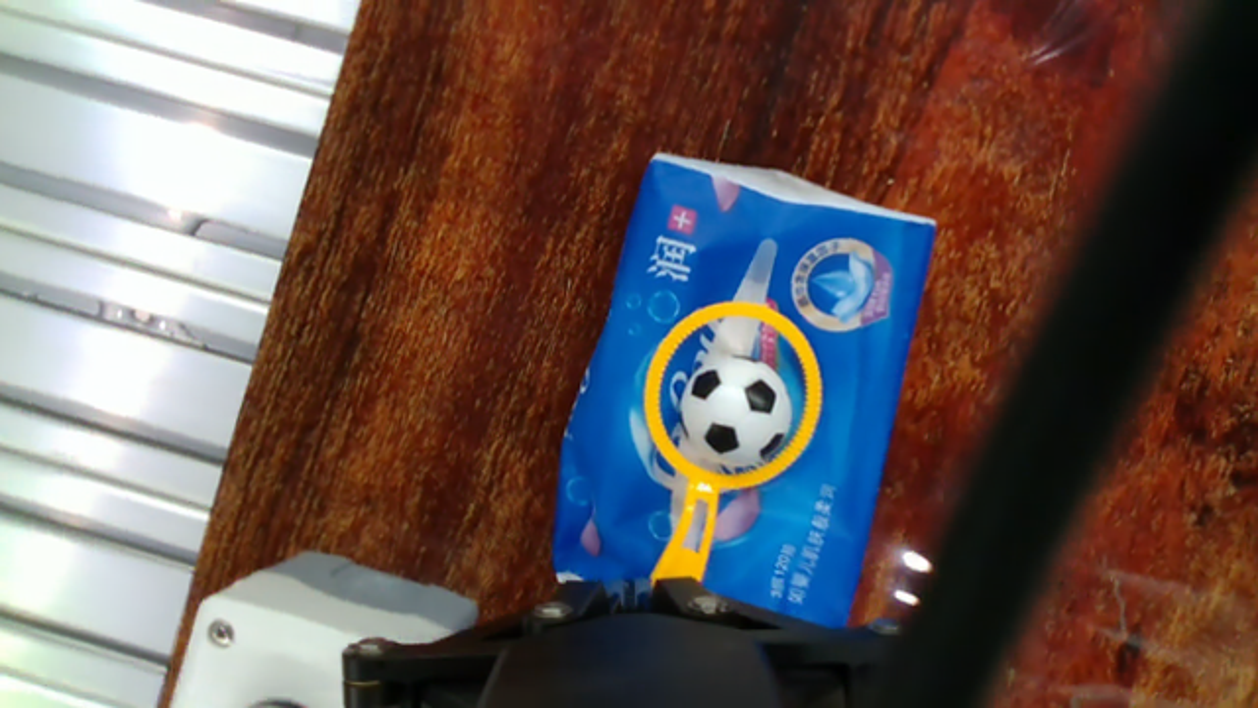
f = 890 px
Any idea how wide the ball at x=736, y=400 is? 1.3 inches
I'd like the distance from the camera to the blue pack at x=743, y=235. 11.3 inches
